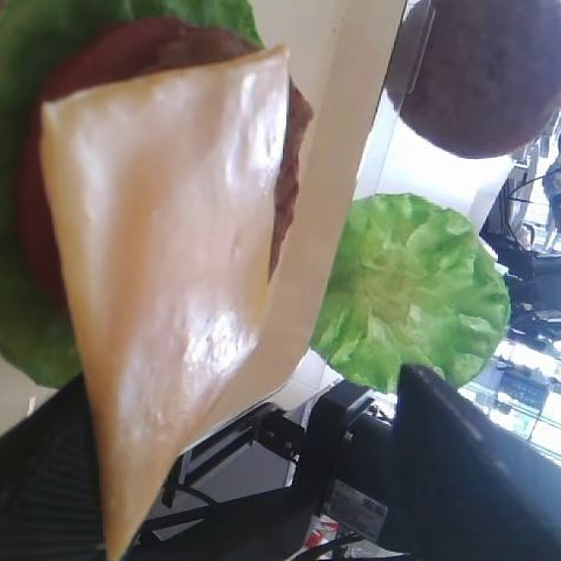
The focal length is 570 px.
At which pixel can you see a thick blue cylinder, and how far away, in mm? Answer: I can't tell, because I don't see any thick blue cylinder.
Shift the hand to face the cheese at <161, 234>: how much over and up or down? Answer: Left 18 mm, up 36 mm
